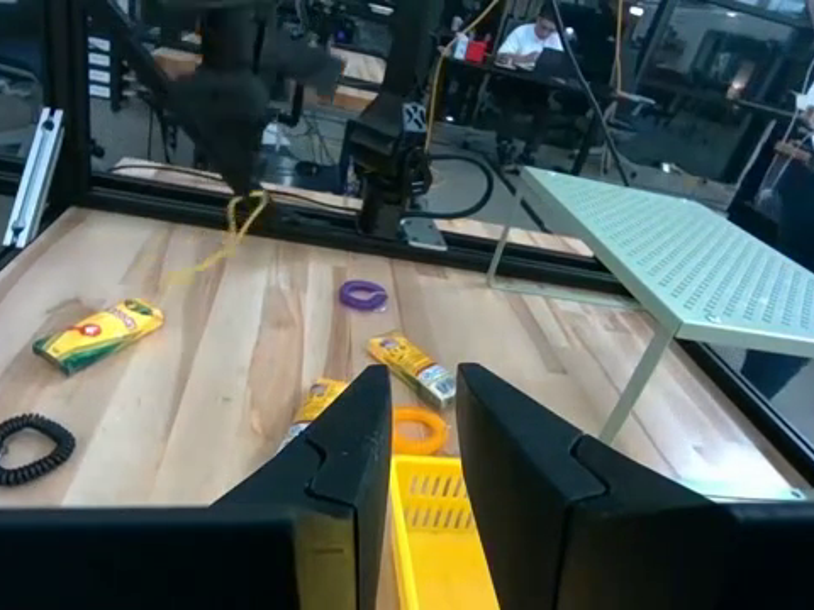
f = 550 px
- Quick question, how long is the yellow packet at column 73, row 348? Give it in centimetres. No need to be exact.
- Approximately 9 centimetres.
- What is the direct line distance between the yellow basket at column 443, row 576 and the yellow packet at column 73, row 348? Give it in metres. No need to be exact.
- Approximately 0.30 metres.
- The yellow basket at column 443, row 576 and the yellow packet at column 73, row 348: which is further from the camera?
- The yellow packet.
